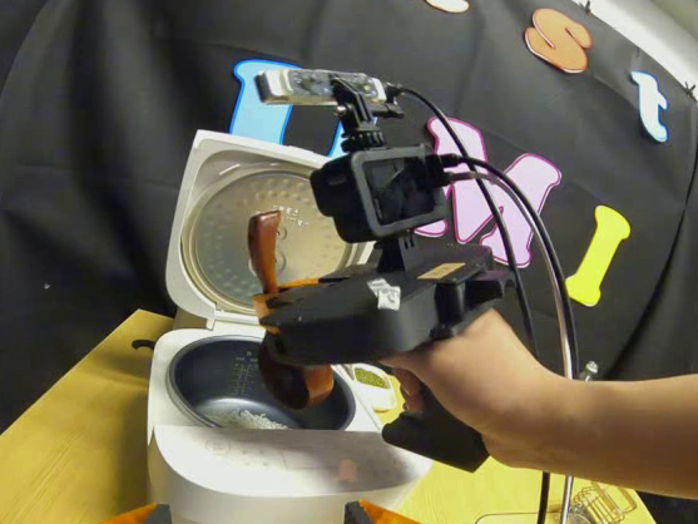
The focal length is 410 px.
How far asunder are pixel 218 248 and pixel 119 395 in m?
0.290

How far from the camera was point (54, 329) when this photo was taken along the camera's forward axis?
28.89 inches

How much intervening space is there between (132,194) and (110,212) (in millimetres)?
63

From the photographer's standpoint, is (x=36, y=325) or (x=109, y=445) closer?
(x=109, y=445)

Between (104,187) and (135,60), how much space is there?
326mm

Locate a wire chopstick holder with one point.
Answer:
(598,508)

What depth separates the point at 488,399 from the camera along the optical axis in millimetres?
179

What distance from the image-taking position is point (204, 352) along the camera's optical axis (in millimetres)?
424

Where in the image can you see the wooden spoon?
(298, 380)

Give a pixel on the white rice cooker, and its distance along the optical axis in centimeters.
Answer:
(278, 476), 22.1 centimeters

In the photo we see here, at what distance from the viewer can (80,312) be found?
74.4cm

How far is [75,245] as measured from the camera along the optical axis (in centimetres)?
71.1

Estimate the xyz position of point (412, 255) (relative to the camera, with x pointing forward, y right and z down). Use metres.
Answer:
(0.242, 0.039, -0.006)

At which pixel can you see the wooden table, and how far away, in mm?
(39, 470), 272 mm

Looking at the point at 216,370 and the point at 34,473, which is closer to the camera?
the point at 34,473

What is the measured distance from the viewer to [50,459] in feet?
0.970

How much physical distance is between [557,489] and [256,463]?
2.116ft

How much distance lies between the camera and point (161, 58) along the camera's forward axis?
26.37 inches

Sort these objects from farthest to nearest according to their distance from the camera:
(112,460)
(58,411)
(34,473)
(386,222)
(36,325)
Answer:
(36,325)
(58,411)
(112,460)
(34,473)
(386,222)

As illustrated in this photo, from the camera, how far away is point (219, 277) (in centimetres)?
45.0

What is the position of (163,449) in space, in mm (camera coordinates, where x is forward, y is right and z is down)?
(206, -114, 133)
